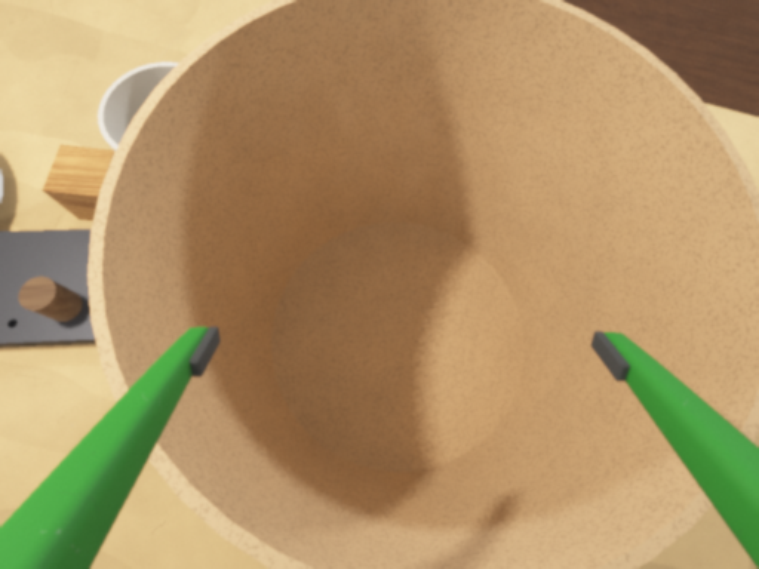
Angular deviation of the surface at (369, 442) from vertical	90 degrees
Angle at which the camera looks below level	71 degrees
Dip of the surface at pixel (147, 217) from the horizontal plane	89 degrees
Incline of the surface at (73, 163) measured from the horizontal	0 degrees
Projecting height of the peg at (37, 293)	3 cm
